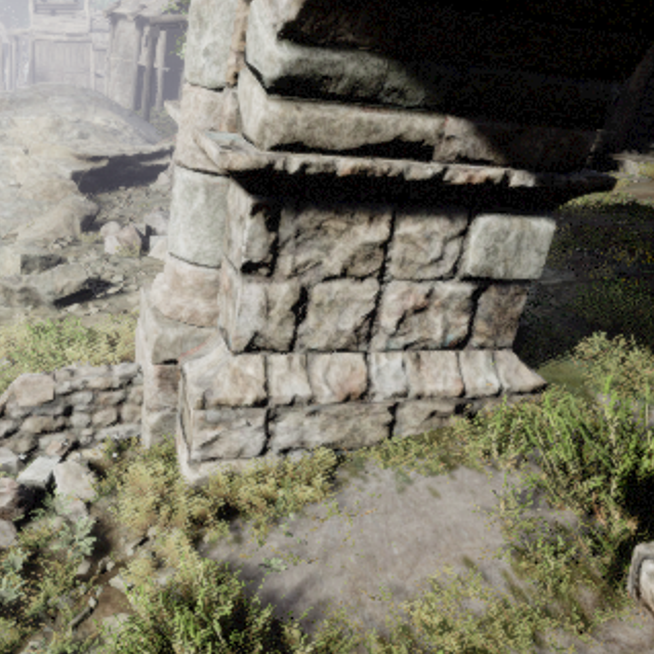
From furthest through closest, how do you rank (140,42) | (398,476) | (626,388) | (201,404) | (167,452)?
1. (140,42)
2. (626,388)
3. (167,452)
4. (398,476)
5. (201,404)

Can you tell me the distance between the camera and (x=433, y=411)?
5.59 metres

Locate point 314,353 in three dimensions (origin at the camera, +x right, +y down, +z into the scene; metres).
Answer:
(-0.12, 0.19, 5.16)

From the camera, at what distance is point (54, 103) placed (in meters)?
25.2

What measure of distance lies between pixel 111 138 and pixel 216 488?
18007 mm

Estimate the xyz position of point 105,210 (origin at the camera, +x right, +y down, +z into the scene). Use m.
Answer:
(-4.87, -2.58, 13.71)

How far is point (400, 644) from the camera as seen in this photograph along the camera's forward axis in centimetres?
386

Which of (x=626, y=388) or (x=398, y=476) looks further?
(x=626, y=388)

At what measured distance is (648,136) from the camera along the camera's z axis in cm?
1523

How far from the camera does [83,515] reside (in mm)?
4850

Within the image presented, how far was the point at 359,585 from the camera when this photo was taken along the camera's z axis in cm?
421

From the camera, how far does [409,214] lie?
4.90m

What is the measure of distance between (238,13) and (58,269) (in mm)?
5409

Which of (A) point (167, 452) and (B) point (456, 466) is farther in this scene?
(A) point (167, 452)

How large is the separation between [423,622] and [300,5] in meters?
3.58

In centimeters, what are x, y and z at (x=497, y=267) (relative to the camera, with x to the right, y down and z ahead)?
(130, -49, 534)

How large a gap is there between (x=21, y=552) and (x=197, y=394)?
1.59m

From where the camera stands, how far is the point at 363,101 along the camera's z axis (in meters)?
4.17

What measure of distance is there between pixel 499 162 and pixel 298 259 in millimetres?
1587

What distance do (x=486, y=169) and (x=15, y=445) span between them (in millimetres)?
4365

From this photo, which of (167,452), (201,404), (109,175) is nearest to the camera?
(201,404)

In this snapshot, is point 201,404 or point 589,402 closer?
point 201,404

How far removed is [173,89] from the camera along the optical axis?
42467 millimetres
